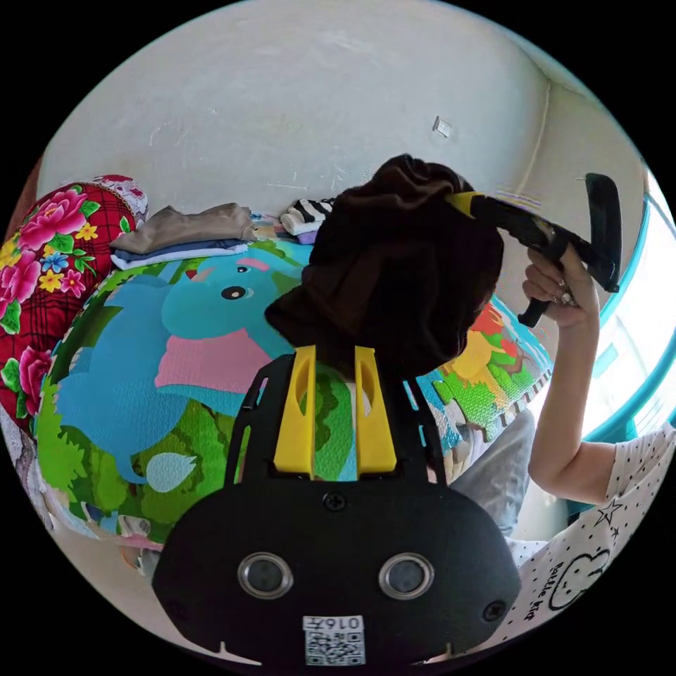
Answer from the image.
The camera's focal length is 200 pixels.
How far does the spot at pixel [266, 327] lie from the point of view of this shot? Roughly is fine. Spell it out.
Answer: thirty-six centimetres
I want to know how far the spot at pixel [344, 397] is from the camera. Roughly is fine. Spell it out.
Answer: thirty centimetres
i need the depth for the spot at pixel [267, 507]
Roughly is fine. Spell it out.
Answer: four centimetres
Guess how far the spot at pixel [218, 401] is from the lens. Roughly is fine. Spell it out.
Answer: twenty-five centimetres
